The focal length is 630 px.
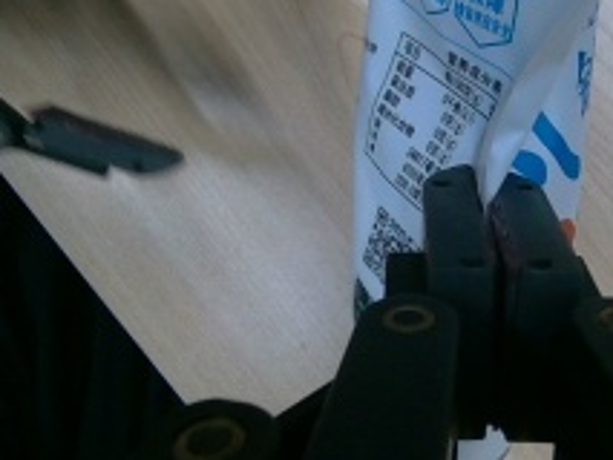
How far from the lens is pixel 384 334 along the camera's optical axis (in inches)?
2.83

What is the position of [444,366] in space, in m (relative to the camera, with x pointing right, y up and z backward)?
(0.015, -0.015, -0.065)

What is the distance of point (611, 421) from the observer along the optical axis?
2.37 inches

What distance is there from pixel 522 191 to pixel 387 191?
3.6 cm

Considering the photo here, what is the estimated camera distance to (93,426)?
304 mm

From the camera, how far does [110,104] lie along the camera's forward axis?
25.6 cm

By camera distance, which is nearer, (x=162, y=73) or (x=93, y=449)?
(x=162, y=73)

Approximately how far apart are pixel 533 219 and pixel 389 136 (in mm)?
47

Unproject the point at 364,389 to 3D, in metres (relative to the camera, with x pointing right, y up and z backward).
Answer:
(0.006, -0.016, -0.064)

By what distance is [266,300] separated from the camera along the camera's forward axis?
25.3 cm

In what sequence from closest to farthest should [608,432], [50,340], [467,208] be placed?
[608,432]
[467,208]
[50,340]

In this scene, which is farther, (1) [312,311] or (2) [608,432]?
(1) [312,311]

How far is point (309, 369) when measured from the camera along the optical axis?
0.25 meters

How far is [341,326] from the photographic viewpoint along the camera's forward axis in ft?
0.81

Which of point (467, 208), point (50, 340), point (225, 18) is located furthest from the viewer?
point (50, 340)

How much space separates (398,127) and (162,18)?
0.15 meters

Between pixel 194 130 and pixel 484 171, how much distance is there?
161 mm

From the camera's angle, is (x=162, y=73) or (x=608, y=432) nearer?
(x=608, y=432)

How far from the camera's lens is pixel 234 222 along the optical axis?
252mm

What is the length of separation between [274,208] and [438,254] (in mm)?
167

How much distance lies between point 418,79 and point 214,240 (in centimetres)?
15.0

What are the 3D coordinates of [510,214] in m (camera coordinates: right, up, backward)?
(0.032, 0.002, -0.094)

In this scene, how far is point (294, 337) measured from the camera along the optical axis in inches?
9.94
